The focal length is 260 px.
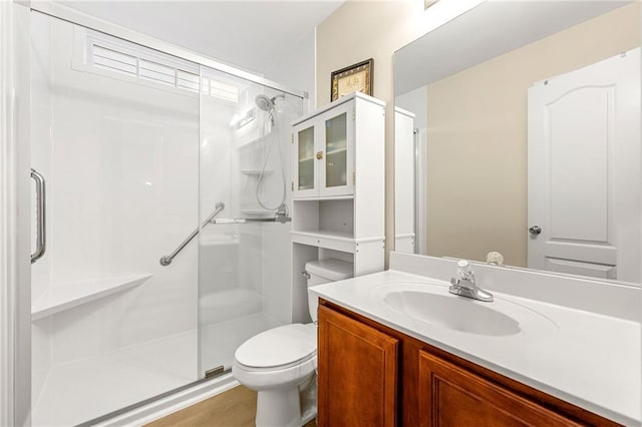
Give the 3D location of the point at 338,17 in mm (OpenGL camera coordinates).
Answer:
(113, 1267, -1710)

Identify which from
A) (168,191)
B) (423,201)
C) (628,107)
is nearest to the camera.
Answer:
(628,107)

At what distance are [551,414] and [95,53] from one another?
299 centimetres

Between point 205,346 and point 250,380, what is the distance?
0.77 meters

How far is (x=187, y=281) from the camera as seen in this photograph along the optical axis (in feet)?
7.65

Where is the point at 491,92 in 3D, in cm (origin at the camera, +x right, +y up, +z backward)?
(70, 49, -108)

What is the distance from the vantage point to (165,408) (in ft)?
4.81

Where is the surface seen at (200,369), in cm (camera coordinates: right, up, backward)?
(-78, -100, -170)

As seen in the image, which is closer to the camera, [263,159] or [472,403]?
[472,403]

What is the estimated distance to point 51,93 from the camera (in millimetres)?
1817

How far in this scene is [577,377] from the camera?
1.68ft

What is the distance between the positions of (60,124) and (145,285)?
1314 mm

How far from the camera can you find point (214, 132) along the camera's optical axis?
1909 millimetres

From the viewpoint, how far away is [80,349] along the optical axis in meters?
1.88

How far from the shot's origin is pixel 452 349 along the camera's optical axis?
64cm

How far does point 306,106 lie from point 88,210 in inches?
70.6

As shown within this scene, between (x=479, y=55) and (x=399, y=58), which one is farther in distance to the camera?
(x=399, y=58)

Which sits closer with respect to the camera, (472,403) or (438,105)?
(472,403)

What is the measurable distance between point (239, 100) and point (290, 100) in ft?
1.21

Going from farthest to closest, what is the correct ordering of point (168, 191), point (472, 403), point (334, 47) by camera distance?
point (168, 191) > point (334, 47) > point (472, 403)

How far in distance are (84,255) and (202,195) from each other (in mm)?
1025

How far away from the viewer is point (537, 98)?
37.6 inches

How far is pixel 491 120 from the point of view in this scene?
3.53 feet
